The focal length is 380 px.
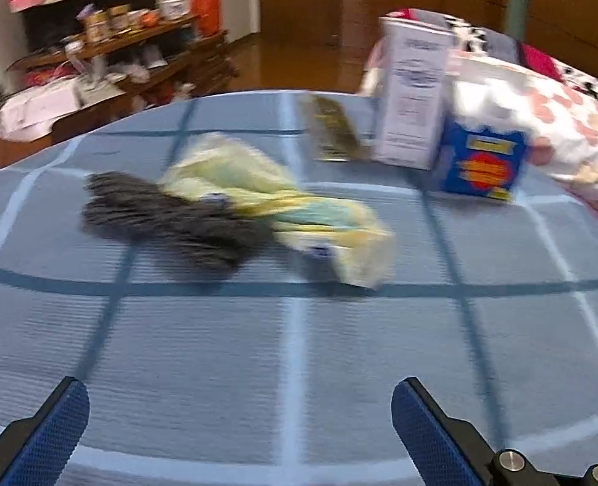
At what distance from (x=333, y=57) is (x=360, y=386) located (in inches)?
138.58

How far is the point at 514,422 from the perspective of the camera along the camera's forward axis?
15.6cm

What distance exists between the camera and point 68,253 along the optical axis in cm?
21.9

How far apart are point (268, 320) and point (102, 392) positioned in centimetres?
9.4

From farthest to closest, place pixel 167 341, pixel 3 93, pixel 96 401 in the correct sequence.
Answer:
pixel 3 93 → pixel 167 341 → pixel 96 401

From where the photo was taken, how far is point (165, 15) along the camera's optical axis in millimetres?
1460

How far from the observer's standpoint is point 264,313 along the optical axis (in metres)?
0.202

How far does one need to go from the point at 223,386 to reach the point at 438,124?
26.9cm

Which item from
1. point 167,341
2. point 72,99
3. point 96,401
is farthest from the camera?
point 72,99

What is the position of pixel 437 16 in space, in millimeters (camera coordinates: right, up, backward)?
(630, 969, -1354)

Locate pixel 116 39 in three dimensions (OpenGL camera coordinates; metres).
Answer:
(-0.638, 0.775, -1.150)

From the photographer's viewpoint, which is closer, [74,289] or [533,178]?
[74,289]

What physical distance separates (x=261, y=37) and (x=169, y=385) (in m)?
4.106

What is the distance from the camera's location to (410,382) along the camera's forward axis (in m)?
0.105

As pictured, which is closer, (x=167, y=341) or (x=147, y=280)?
(x=167, y=341)

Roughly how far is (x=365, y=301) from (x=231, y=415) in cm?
9.8

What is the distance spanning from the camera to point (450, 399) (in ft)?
0.550

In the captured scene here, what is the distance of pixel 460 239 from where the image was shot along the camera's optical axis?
26.3 centimetres

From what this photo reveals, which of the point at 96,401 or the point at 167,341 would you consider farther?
the point at 167,341

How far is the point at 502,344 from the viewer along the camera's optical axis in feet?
0.636

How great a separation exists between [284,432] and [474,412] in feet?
0.314

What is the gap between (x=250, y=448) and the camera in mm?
145

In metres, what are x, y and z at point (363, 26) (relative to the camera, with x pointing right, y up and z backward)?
(0.612, 1.841, -2.859)
